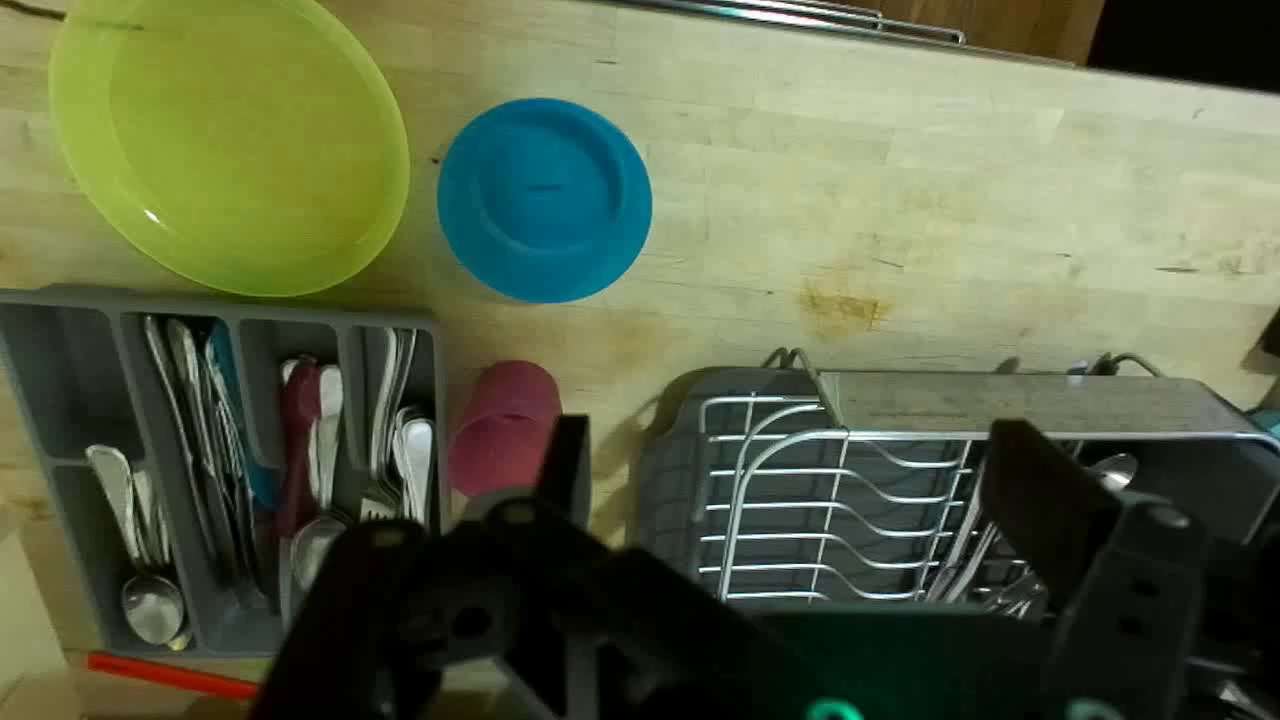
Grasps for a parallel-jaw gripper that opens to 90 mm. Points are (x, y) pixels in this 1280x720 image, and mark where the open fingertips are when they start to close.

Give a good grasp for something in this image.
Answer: [[455, 382], [567, 405]]

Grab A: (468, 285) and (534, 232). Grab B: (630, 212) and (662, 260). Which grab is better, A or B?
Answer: A

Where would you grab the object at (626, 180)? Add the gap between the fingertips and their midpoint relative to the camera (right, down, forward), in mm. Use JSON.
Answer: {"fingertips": [[424, 174], [484, 184]], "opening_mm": 35, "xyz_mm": [-113, -108, 433]}

